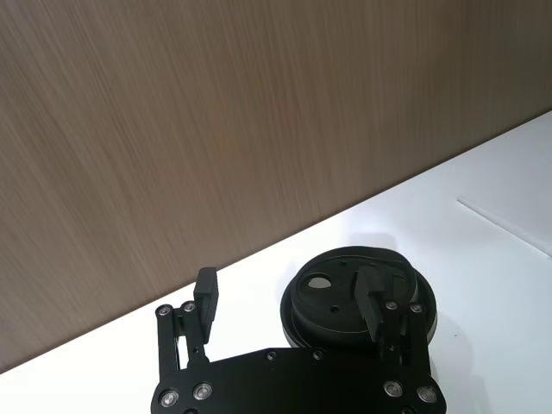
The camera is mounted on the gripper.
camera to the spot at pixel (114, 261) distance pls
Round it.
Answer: I'd say 14 in.
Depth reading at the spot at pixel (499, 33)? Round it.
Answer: Estimated at 19 in.
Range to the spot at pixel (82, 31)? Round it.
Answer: It's 11 in away.
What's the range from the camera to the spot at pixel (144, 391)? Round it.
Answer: It's 12 in away.
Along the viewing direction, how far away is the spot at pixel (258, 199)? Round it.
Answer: Somewhere near 16 in.
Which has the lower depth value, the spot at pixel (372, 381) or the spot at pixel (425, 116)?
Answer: Should be the spot at pixel (372, 381).
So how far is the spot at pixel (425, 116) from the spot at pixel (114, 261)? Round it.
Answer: About 18 in, straight-line.
